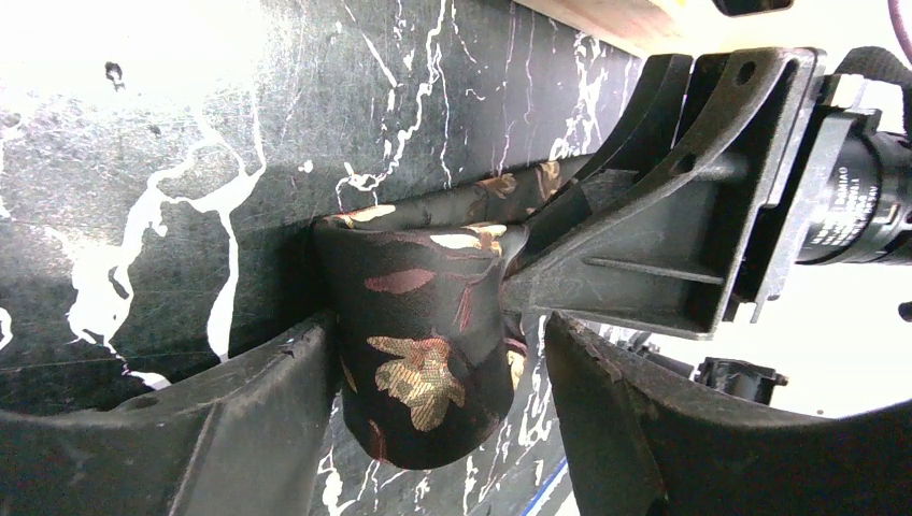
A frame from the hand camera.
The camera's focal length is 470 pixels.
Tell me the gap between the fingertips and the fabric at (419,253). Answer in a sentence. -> The fingertips are 4.2 centimetres from the fabric at (419,253).
